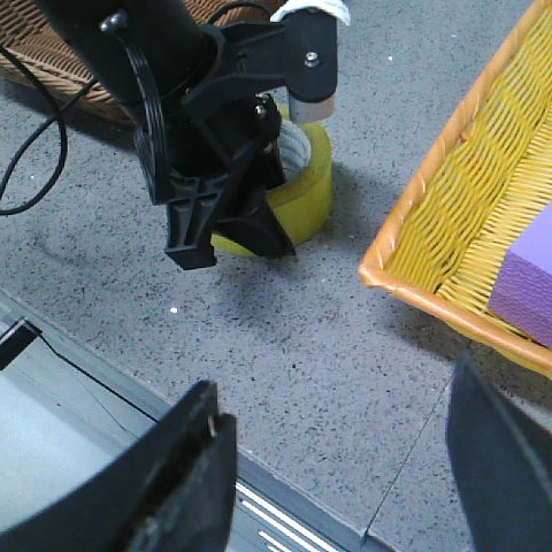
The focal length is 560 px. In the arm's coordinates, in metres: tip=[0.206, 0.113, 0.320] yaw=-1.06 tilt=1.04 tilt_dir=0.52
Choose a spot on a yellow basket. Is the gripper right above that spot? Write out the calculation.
Yellow basket: pixel (512, 148)
Spot straight below the gripper: below the picture
Gap right in the picture ≈ 0.133 m
Gap up in the picture ≈ 0.286 m
Picture right, in the arm's axes = (cos(yaw), sin(yaw)) = (cos(-1.06), sin(-1.06)) = (0.489, -0.872)
Picture up, in the arm's axes = (-sin(yaw), cos(yaw)) = (0.872, 0.489)
Move = gap right * picture right + gap up * picture up = 0.133 * (0.489, -0.872) + 0.286 * (0.872, 0.489) = (0.314, 0.024) m
New position = tip + move = (0.206, 0.113) + (0.314, 0.024) = (0.520, 0.137) m
Length of the move = sqrt(0.314^2 + 0.024^2) = 0.315 m
Lined up (within 0.02 m)? 0.315 >= 0.02, so no
